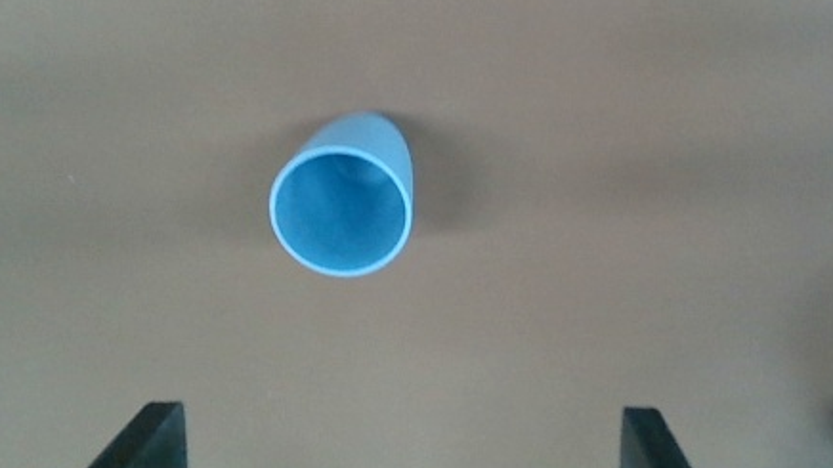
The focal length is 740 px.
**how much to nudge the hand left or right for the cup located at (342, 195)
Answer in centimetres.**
left by 6.5

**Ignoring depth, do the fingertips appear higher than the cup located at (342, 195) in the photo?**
no

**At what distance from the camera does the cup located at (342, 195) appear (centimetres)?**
50.0

